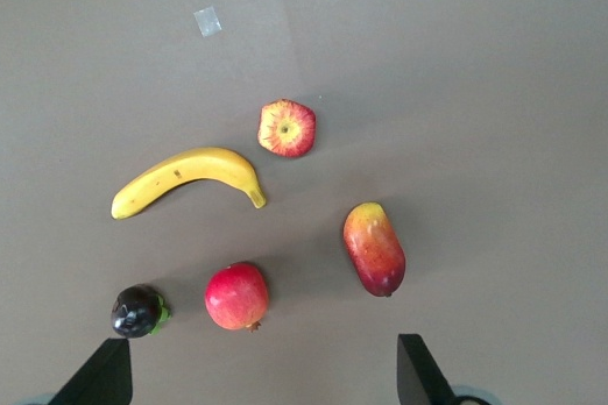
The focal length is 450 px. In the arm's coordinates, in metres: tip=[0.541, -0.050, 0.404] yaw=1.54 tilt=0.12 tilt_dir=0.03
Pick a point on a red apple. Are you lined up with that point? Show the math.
Red apple: pixel (287, 128)
Where the gripper would land: (285, 157)
Gap right in the picture ≈ 0.004 m
Gap up in the picture ≈ 0.043 m
Picture right, in the arm's axes = (cos(yaw), sin(yaw)) = (cos(1.54), sin(1.54)) = (0.031, 1.000)
Picture up, in the arm's axes = (-sin(yaw), cos(yaw)) = (-1.000, 0.031)
Move = gap right · picture right + gap up · picture up = 0.004 · (0.031, 1.000) + 0.043 · (-1.000, 0.031) = (-0.043, 0.005) m
Goal = tip + move = (0.541, -0.050) + (-0.043, 0.005) = (0.498, -0.045) m
Distance to move = √((-0.043)² + 0.005²) = 0.043 m
Lined up (within 0.02 m)? 0.043 ≥ 0.02, so no
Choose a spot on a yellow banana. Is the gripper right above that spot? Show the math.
Yellow banana: pixel (182, 176)
Where the gripper would land: (285, 157)
Gap right in the picture ≈ -0.122 m
Gap up in the picture ≈ -0.014 m
Picture right, in the arm's axes = (cos(yaw), sin(yaw)) = (cos(1.54), sin(1.54)) = (0.031, 1.000)
Picture up, in the arm's axes = (-sin(yaw), cos(yaw)) = (-1.000, 0.031)
Move = gap right · picture right + gap up · picture up = -0.122 · (0.031, 1.000) + (-0.014) · (-1.000, 0.031) = (0.010, -0.122) m
Goal = tip + move = (0.541, -0.050) + (0.010, -0.122) = (0.551, -0.172) m
Distance to move = √(0.010² + (-0.122)²) = 0.122 m
Lined up (within 0.02 m)? 0.122 ≥ 0.02, so no
